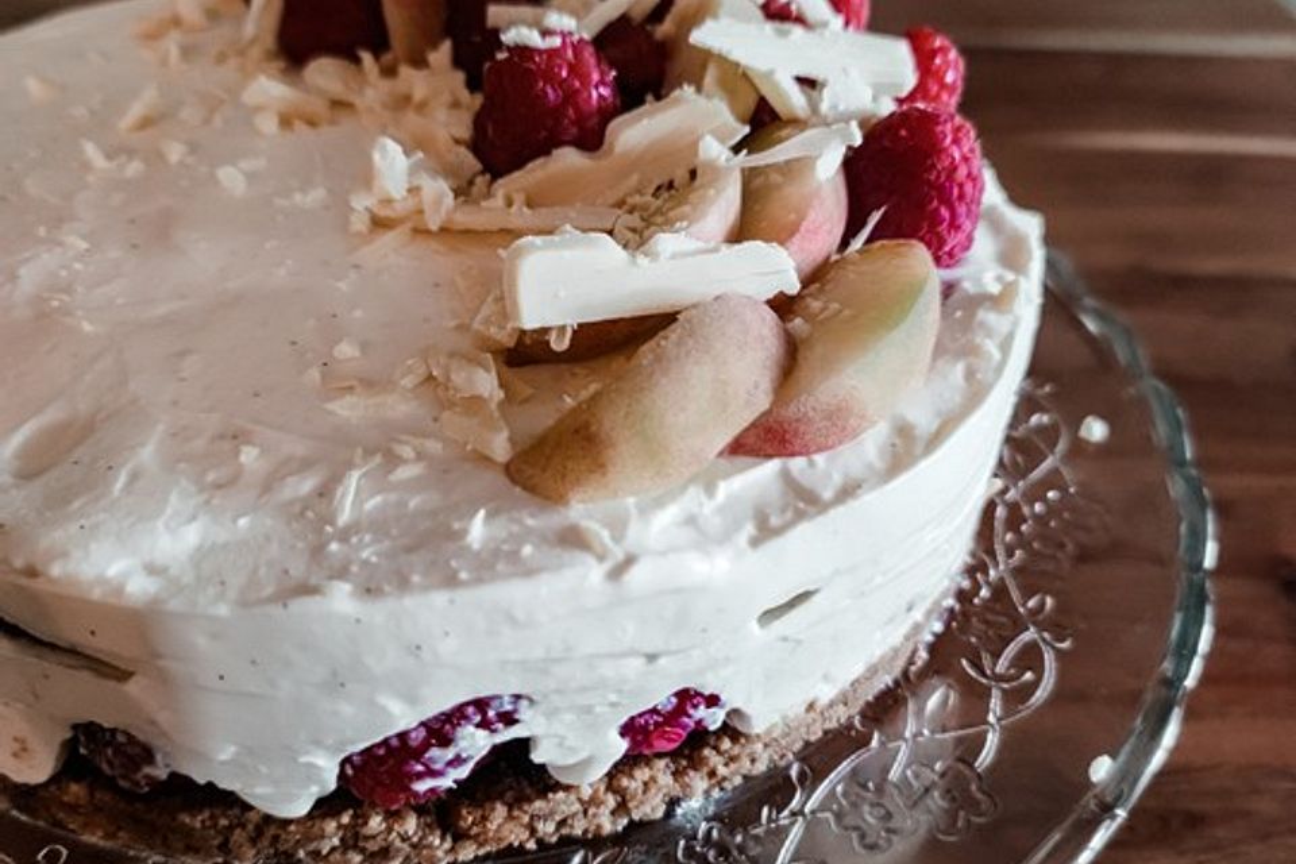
Estimate the distance that separates the red raspberry on top of cake at pixel [543, 101] and the raspberry at pixel [431, 753].
Answer: 4.1 in
In the real world, how long is the raspberry at pixel [431, 753]?
Answer: 1.1 in
Quick one: is the red raspberry on top of cake at pixel [543, 101] under 0.36 in wide? (yes/no)
Answer: no
What's the distance to the red raspberry on top of cake at pixel [543, 101] from the camera position?
Answer: 16.5 in
